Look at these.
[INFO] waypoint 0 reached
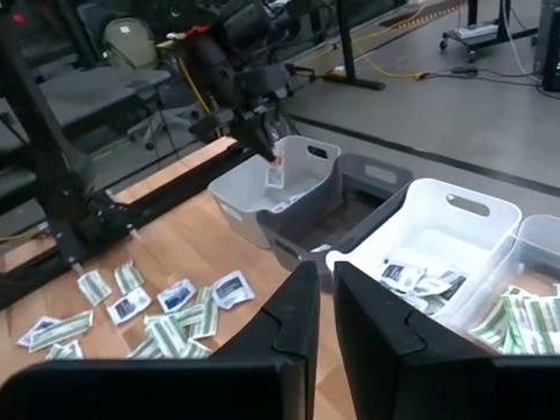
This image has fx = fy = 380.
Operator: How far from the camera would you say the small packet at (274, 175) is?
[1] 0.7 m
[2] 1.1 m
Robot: [1]
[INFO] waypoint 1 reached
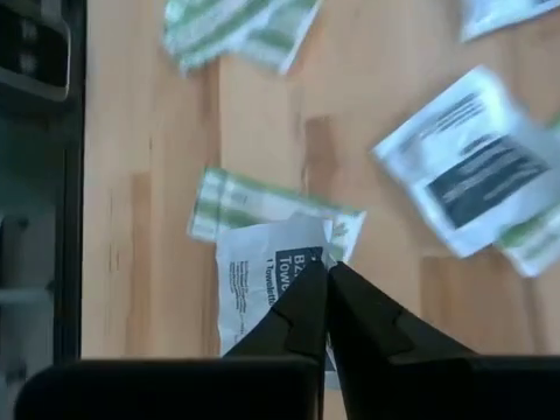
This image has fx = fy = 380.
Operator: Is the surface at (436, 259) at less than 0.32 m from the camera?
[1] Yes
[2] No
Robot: [1]
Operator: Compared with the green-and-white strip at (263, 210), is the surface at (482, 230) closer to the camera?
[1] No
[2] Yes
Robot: [2]
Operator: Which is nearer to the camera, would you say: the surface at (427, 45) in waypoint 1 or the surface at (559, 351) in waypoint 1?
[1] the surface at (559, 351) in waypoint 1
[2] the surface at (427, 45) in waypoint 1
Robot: [1]
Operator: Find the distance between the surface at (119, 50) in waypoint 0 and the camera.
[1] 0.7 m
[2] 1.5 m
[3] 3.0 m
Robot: [3]
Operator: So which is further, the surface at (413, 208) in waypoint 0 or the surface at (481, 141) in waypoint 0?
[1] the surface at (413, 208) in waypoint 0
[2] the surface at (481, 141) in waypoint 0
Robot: [2]
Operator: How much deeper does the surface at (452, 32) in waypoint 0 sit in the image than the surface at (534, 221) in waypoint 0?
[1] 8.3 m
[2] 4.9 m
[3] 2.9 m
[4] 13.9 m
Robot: [3]
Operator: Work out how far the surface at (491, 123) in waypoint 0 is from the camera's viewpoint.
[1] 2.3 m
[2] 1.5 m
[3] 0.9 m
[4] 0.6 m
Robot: [1]
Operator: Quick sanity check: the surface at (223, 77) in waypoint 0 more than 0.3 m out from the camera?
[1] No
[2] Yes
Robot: [2]
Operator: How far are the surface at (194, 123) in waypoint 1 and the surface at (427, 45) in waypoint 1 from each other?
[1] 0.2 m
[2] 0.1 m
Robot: [2]
